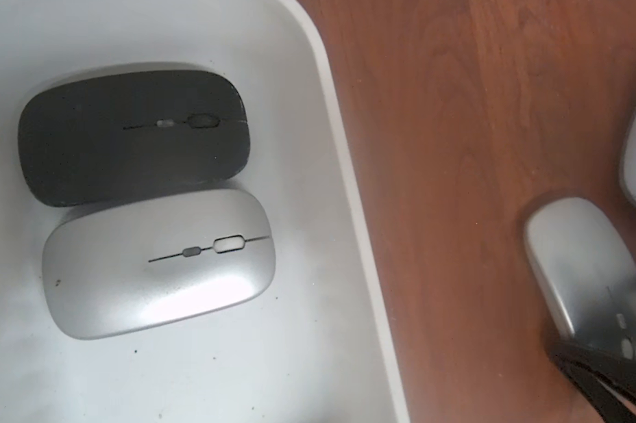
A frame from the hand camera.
[INFO] the silver mouse at pixel (158, 260) grasp width (cm): 5
[INFO] the silver mouse at pixel (158, 260) distance from the black mouse at pixel (136, 135) (cm): 6
[INFO] the black mouse at pixel (136, 135) observed depth (cm): 22
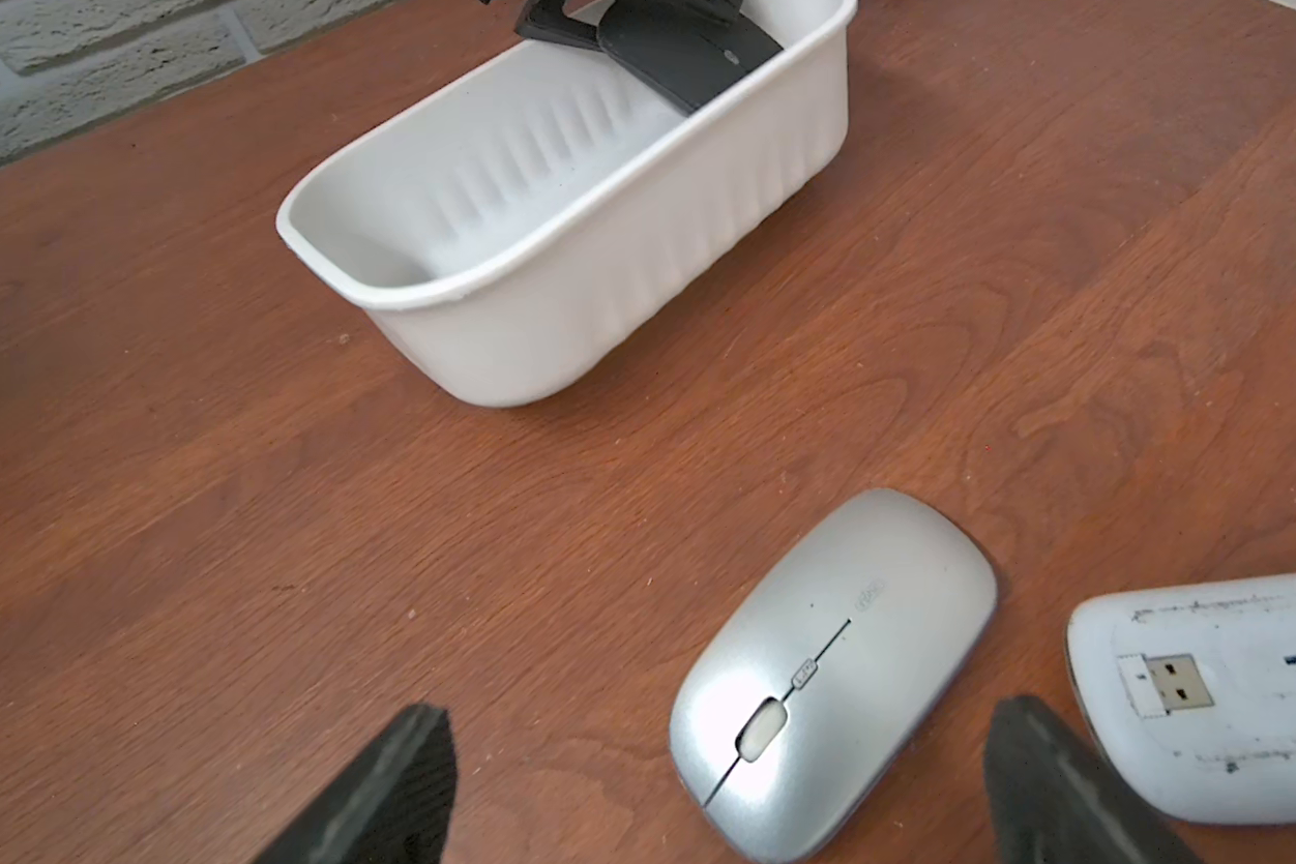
[INFO] the white storage box at pixel (416, 220) distance from the mouse at pixel (823, 674) (cm): 25
[INFO] the white storage box observed depth (cm): 32
